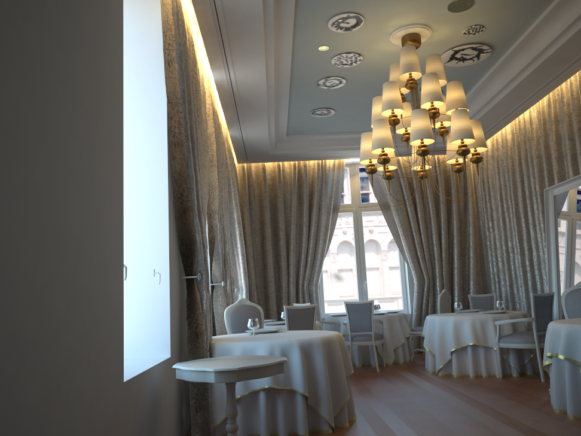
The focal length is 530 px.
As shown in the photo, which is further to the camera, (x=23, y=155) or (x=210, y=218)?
(x=210, y=218)

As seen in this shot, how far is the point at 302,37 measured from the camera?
6.44m

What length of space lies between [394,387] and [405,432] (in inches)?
90.2

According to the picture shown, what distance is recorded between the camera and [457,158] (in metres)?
6.57

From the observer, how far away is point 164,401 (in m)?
4.06

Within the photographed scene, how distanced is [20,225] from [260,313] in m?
4.90

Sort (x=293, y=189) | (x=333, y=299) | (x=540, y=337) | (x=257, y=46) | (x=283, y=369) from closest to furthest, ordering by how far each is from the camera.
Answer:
(x=283, y=369), (x=257, y=46), (x=540, y=337), (x=293, y=189), (x=333, y=299)

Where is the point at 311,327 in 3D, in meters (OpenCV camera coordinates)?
(0.27, 1.41, 6.84)

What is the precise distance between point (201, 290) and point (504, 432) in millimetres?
2907

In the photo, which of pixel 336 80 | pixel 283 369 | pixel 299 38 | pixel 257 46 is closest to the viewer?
pixel 283 369

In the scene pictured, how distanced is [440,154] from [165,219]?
8090 mm

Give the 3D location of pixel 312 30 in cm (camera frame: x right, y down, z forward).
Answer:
(27, -222, 629)

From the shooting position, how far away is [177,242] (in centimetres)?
491

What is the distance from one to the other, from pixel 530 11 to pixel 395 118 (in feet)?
6.61

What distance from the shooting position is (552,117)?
8165 millimetres

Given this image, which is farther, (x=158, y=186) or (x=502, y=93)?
(x=502, y=93)

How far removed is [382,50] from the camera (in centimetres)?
690

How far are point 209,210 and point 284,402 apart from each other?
3.17 metres

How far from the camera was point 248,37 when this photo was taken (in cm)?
583

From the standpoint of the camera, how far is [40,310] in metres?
2.00

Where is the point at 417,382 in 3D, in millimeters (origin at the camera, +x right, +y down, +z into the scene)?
(1705, 2207, 7151)

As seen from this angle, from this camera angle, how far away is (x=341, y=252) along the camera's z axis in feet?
58.6
